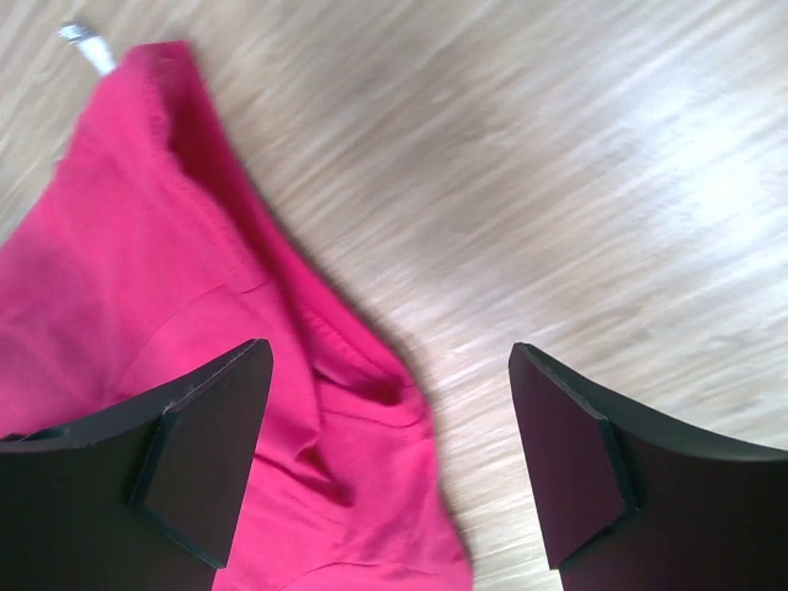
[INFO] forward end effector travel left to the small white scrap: 13cm
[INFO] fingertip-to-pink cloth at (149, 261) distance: 15cm
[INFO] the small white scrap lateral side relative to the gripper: left
